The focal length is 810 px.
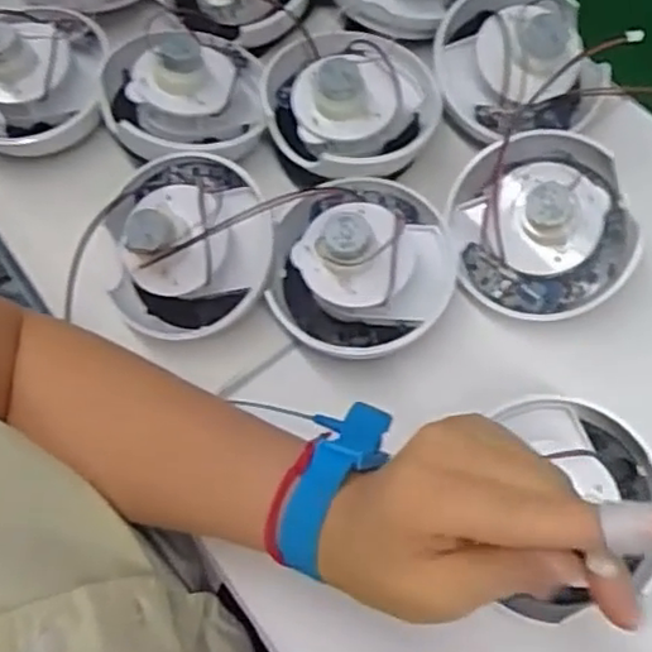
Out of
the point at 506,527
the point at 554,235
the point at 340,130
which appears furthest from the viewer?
the point at 340,130

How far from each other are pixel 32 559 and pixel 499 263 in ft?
0.916

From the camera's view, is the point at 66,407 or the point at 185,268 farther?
the point at 185,268

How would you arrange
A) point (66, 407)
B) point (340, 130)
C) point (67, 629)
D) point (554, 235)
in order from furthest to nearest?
point (340, 130)
point (554, 235)
point (66, 407)
point (67, 629)

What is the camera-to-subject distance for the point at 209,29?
1.730 ft

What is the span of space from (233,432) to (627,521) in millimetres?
198

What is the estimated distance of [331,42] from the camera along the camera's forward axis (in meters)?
0.498

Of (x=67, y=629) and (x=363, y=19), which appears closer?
(x=67, y=629)

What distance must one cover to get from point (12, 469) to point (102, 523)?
5.9 cm

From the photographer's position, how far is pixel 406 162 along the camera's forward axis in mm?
475

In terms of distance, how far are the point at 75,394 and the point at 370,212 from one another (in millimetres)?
182

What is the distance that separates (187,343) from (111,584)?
16.5 cm

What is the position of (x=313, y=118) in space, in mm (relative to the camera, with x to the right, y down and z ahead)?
(-7, -121, 467)

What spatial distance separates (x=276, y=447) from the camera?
14.98 inches

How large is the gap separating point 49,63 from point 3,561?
0.311m

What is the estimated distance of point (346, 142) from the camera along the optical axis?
18.40 inches

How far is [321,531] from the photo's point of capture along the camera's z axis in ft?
1.086

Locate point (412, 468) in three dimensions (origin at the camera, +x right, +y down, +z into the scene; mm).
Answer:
(31, 50, 287)

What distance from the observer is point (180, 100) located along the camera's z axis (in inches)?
18.61

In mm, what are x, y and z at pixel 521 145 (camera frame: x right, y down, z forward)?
(112, -104, 459)

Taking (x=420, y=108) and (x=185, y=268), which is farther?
(x=420, y=108)

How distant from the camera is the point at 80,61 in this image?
0.527 m

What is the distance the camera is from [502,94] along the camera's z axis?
1.566 ft
